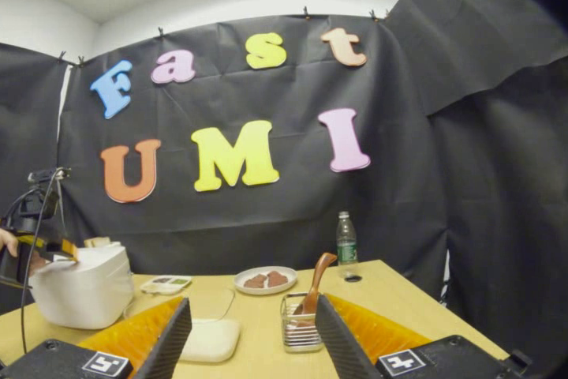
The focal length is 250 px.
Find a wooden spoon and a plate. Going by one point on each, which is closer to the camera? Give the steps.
Wooden spoon: pixel (308, 307), depth ≈ 40.5 cm
Plate: pixel (284, 272), depth ≈ 80.5 cm
Comparison: 40.5 < 80.5
Answer: wooden spoon
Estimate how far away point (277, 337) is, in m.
0.429
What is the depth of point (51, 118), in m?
0.936
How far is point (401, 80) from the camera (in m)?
0.873
